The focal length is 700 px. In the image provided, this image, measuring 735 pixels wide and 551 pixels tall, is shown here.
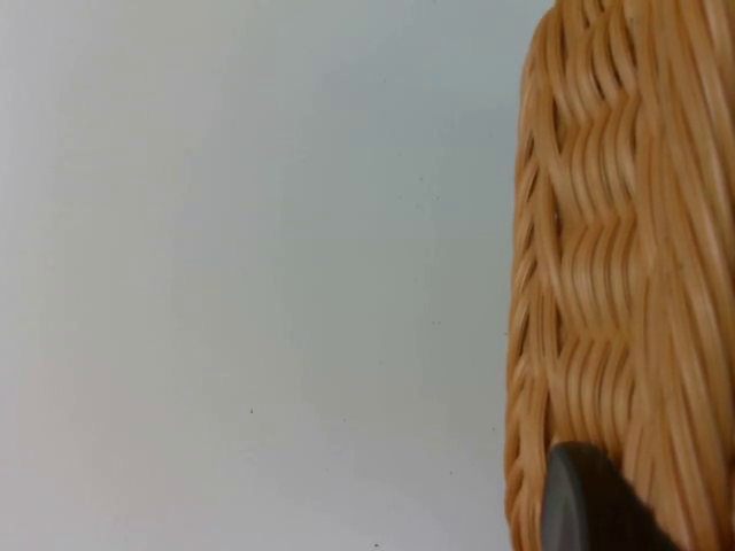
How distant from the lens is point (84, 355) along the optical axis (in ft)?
0.81

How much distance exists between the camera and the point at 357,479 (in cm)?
27.0

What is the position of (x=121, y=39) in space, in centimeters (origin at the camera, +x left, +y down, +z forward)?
(9.6, -9.5, 27.2)

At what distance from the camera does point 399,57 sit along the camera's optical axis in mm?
314

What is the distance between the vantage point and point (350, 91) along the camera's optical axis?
30.2 centimetres

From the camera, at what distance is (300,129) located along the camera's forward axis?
11.44 inches

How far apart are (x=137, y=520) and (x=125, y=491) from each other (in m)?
0.01

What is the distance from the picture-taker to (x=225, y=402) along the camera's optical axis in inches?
10.21

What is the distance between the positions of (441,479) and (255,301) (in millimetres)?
102

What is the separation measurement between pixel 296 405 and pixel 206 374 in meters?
0.04

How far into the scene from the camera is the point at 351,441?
27.2cm

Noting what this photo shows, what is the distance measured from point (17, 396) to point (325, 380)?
10.6 cm

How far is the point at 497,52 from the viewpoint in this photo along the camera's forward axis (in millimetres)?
333

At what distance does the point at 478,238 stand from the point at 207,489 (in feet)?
0.50

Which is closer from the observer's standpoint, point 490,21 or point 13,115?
point 13,115

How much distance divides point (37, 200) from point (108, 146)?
0.03 meters

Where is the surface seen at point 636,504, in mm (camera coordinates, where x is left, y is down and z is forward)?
(-35, 29, 95)

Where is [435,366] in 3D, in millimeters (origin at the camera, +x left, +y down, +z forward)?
(-26, 32, 290)

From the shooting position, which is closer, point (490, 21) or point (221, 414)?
point (221, 414)

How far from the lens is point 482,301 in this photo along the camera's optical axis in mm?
303

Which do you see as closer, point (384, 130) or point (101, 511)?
point (101, 511)
